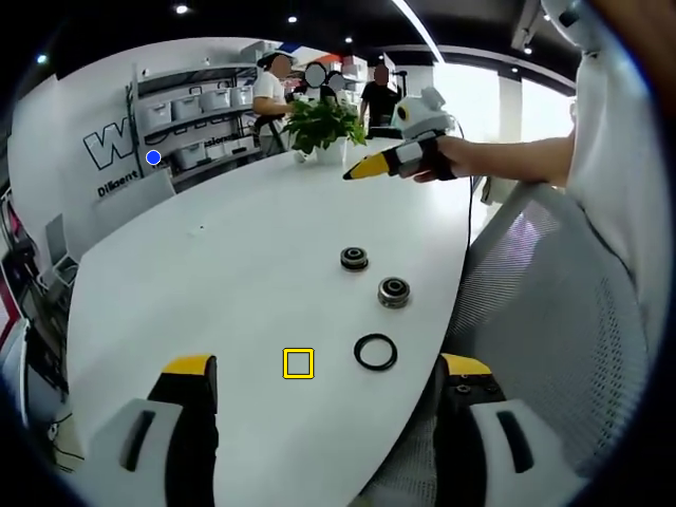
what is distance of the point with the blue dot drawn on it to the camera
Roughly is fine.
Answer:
approx. 170 centimeters
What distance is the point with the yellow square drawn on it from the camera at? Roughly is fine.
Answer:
approx. 22 centimeters
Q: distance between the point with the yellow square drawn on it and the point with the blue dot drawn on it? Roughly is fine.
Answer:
approx. 276 centimeters
